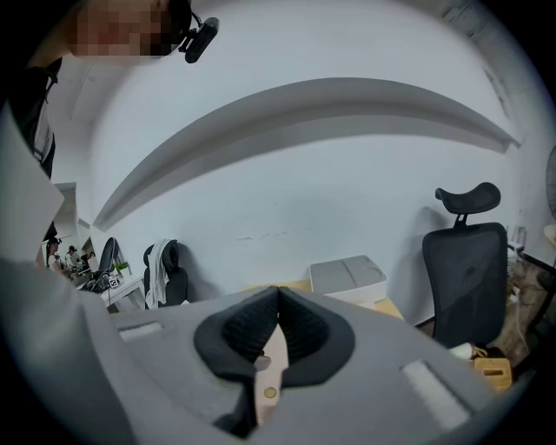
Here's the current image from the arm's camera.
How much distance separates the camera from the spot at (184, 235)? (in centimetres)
65.1
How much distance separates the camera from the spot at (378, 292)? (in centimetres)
34.0
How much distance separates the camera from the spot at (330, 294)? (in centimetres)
36.5
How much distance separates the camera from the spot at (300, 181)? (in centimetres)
51.2
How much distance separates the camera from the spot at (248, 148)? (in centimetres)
51.4
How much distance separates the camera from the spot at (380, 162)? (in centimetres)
44.5
